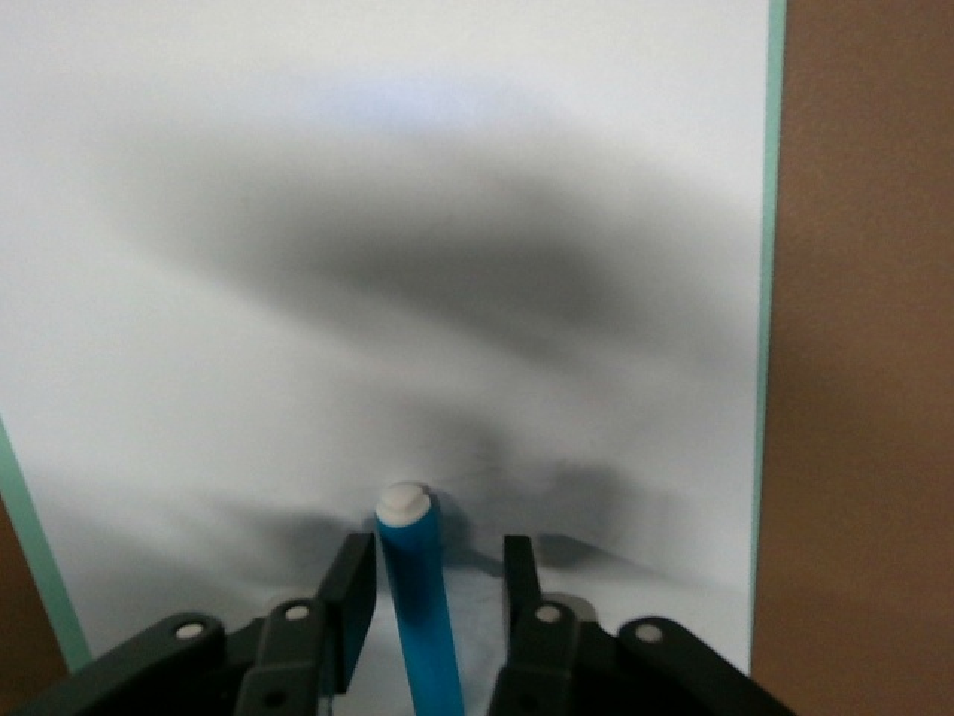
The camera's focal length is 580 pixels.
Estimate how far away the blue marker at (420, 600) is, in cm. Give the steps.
True size ≈ 1.4 cm
Edge pixels: (394, 604), (445, 597)
Size in pixels = √((445 - 394)² + (604 - 597)²) = 51 px
Distance from the camera = focal length × true size / size in pixels = 580 × 1.4 / 51 = 15.9 cm
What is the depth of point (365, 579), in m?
0.149
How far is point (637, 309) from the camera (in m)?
0.147
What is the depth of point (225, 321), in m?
0.152
